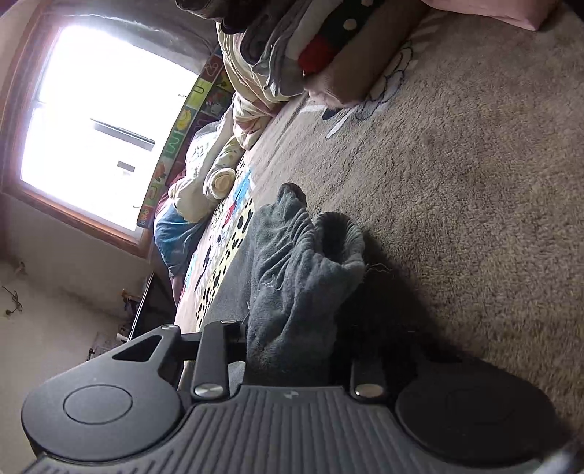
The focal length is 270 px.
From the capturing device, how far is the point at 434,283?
0.325 feet

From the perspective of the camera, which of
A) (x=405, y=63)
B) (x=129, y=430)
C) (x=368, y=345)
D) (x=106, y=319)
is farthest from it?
(x=106, y=319)

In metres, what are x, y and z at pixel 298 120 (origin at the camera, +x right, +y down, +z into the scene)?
(0.010, -0.189, 0.417)

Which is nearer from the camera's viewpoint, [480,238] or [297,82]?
[480,238]

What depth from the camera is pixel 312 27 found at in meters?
0.215

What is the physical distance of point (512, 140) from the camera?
0.265 ft

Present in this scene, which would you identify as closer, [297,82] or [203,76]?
[297,82]

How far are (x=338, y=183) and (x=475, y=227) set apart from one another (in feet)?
0.452

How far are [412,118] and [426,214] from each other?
7.7 centimetres

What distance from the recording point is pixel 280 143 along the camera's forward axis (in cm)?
46.3

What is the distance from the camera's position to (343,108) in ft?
0.870

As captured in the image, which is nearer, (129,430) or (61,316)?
(129,430)

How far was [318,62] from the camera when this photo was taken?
0.780 feet

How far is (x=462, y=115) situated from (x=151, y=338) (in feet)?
0.560

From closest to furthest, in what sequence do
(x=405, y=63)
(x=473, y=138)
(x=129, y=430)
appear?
(x=129, y=430) < (x=473, y=138) < (x=405, y=63)

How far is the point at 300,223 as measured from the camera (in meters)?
0.124

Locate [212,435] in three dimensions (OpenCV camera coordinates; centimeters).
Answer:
(-1.5, 3.8, 4.0)

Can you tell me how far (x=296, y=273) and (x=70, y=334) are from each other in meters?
2.421

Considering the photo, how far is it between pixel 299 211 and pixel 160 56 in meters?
1.702

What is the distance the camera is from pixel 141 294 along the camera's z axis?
1724 millimetres

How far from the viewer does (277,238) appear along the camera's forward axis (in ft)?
0.416

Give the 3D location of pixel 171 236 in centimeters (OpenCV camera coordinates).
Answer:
(-61.1, -0.6, 129.2)

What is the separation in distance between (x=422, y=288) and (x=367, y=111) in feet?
0.561
